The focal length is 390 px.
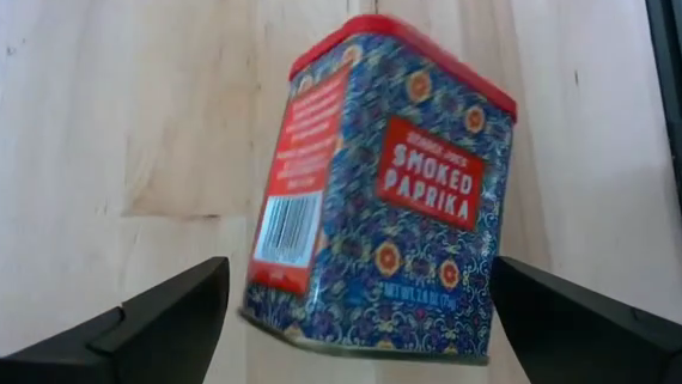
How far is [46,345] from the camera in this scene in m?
0.06

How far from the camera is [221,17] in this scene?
15.4 centimetres

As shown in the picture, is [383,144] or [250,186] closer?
[383,144]

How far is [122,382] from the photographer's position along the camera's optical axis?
0.06 meters

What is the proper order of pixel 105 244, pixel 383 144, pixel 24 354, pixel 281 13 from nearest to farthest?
1. pixel 24 354
2. pixel 383 144
3. pixel 105 244
4. pixel 281 13

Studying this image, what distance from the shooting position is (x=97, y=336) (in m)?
0.06

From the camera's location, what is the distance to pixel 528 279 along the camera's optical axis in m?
0.09

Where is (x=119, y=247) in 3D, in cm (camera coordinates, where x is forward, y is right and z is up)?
(13.1, -7.7, -1.9)

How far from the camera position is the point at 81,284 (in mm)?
127

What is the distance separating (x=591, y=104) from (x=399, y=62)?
125mm

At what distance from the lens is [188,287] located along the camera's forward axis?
8.2 centimetres

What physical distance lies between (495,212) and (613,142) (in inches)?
3.86

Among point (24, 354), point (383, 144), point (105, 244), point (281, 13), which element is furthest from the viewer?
point (281, 13)

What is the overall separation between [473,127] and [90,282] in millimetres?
133

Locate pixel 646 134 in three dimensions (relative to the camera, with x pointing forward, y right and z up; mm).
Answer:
(176, 136, 25)

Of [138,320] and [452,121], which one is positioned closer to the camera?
[138,320]

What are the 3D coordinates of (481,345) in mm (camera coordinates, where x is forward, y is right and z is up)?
(104, 38, -41)

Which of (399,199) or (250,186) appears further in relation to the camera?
(250,186)

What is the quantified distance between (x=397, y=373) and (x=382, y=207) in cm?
7.9

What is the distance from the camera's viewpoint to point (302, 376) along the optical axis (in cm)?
13.3

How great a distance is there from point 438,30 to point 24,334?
192 mm

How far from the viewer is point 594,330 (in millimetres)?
72

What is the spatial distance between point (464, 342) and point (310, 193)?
0.184 feet
